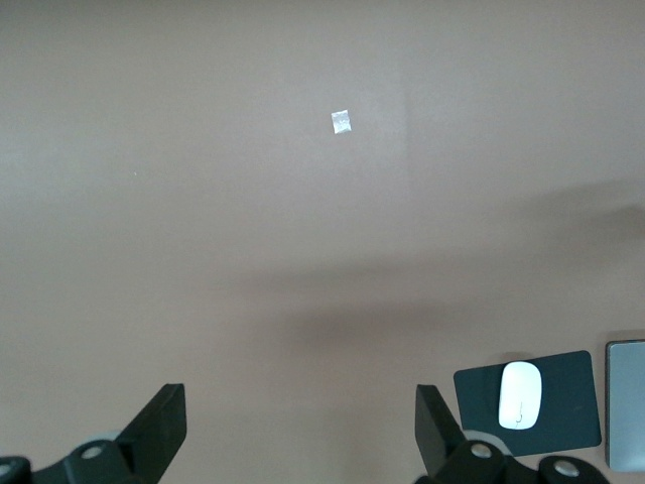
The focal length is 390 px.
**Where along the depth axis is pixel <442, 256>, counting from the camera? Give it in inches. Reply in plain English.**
That's 23.0 inches.

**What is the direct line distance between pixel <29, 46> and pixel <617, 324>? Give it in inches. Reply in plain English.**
Looks like 38.4 inches.

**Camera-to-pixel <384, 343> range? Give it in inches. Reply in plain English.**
Around 24.2 inches.

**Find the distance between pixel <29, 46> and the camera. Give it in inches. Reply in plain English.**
Estimated at 23.0 inches.

